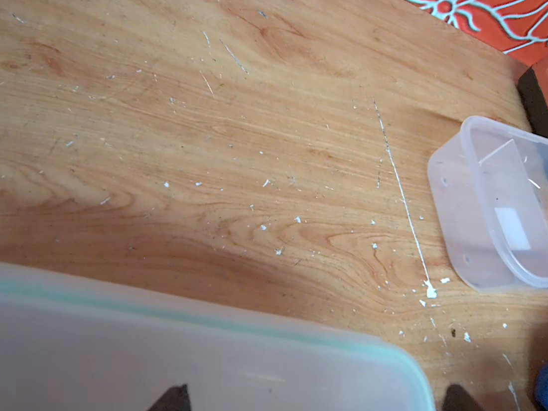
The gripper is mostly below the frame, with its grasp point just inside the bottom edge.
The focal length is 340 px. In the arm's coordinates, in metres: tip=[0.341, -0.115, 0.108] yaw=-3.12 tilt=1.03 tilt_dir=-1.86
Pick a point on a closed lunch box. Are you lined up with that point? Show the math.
Closed lunch box: at (32, 378)
Where the gripper would land, going straight down: (224, 403)
Offset right in the image ≈ -0.083 m
Offset up in the image ≈ 0.009 m
Image right, in the arm's axes = (cos(yaw), sin(yaw)) = (cos(-3.12), sin(-3.12)) = (-1.000, -0.022)
Image up, in the arm's axes = (-sin(yaw), cos(yaw)) = (0.022, -1.000)
Move = offset right * image right + offset up * image up = -0.083 * (-1.000, -0.022) + 0.009 * (0.022, -1.000) = (0.083, -0.007) m
New position = tip + move = (0.341, -0.115) + (0.083, -0.007) = (0.424, -0.122) m
Distance to move = sqrt(0.083^2 + (-0.007)^2) = 0.083 m
Lined up (within 0.02 m)? 0.083 >= 0.02, so no
